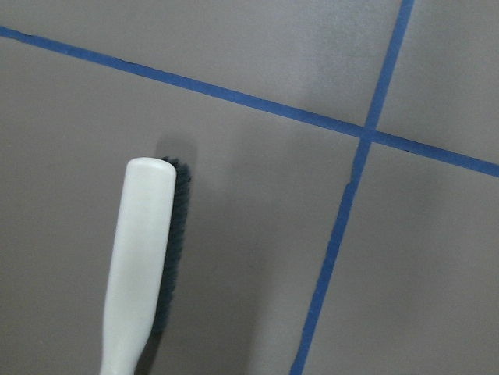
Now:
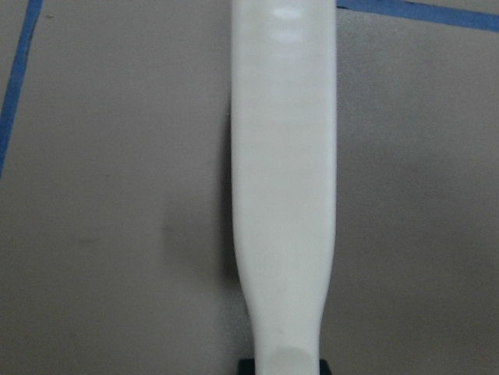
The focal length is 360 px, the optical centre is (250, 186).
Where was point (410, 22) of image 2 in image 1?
[181, 89]
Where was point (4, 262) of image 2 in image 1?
out of view
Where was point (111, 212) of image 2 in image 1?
out of view
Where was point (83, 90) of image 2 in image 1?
out of view
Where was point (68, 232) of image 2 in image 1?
out of view
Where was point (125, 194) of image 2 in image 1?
out of view
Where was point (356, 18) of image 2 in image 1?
[148, 83]
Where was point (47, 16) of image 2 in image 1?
out of view
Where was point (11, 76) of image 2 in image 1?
out of view
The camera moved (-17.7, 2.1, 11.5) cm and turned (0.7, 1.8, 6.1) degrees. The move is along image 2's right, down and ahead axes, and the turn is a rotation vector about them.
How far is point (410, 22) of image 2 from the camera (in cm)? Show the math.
In image 1: (181, 89)
Lens distortion: small
Corrected for the turn = (181, 89) rotated by (-0.7, -1.8, -6.1) degrees = (160, 102)
Shift in x = 160 − 410 = -250 px
Pixels from centre = 160 − 250 = -90 px
Depth = (focal length × move right − pixels from centre × move ahead) / shift = (360 × (-17.7) − (-90) × 11.5) / (-250) = (-6372 − (-1035)) / (-250) = -5337 / (-250) = 21.3 cm
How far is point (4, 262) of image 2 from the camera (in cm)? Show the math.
In image 1: out of view, so can't triangulate
Estimated depth ≈ 22.4 cm
